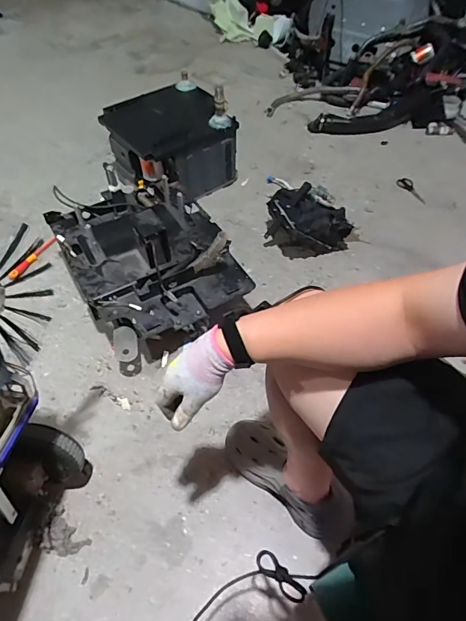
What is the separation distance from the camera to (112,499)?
91.9cm

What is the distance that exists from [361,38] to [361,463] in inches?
84.06

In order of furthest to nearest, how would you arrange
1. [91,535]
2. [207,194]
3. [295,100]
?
[295,100]
[207,194]
[91,535]

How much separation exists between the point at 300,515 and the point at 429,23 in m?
2.333

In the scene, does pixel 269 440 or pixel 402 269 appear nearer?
pixel 269 440

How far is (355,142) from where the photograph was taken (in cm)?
171.9

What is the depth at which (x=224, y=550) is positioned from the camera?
2.807 ft

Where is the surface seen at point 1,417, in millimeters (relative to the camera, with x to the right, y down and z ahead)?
(-385, 178, 692)

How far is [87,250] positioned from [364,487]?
921 mm

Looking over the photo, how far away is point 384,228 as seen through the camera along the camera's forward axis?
1.421 metres

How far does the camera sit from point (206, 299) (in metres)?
1.073

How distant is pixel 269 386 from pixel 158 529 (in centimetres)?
44.8

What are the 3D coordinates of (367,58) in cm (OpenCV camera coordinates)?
(63.6, -119.0, 196.3)

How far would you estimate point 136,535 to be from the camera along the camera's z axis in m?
0.873

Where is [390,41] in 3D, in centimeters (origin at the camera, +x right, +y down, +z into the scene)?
(75.2, -128.8, 199.4)

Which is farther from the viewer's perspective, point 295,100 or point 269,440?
point 295,100

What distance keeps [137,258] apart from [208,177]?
522 millimetres

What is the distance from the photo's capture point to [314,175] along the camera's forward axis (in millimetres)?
1623

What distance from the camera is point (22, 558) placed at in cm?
84.0

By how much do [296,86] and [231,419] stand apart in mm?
1666

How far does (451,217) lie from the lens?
4.881ft

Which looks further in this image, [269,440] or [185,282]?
[185,282]

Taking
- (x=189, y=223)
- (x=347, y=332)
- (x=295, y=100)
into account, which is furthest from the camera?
(x=295, y=100)
